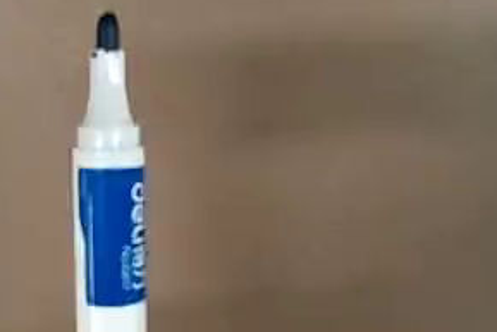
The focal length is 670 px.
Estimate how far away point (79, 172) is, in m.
0.13
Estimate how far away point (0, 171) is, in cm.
22.4
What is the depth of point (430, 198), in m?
0.22
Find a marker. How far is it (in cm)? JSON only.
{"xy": [109, 159], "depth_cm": 12.8}
